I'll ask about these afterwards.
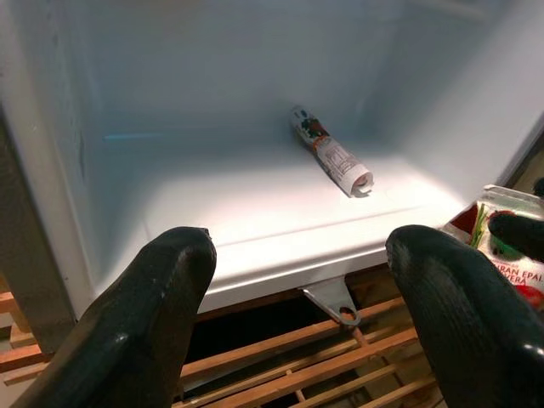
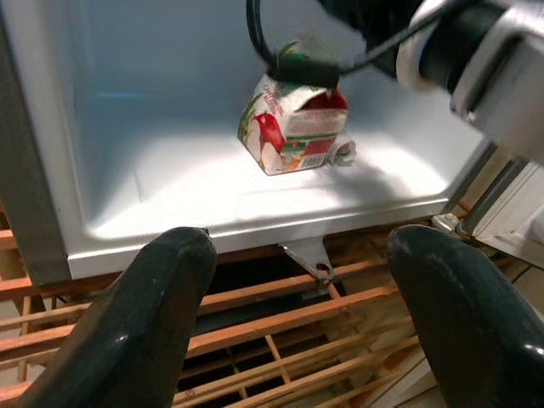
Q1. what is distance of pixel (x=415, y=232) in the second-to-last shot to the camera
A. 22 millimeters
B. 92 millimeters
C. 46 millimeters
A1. B

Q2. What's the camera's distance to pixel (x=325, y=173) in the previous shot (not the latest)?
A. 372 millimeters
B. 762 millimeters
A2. A

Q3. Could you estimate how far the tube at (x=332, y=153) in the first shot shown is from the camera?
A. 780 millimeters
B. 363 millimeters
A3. B

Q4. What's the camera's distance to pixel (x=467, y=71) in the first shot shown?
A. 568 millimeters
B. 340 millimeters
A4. B

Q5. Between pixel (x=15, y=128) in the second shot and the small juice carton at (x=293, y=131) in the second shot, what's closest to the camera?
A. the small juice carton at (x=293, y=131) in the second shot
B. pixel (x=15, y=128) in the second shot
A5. B

